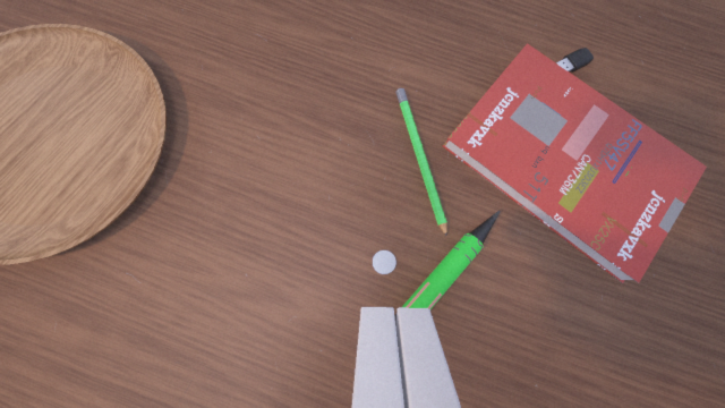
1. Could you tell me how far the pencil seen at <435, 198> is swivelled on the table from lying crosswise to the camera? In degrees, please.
75
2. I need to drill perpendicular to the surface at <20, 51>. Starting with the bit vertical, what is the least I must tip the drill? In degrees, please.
23
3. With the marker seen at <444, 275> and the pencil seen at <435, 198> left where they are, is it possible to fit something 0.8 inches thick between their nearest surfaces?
no
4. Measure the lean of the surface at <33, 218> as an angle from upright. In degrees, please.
90
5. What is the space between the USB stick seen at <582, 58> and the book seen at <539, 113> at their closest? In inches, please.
0.2
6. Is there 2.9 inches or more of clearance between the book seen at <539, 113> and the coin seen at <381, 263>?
yes
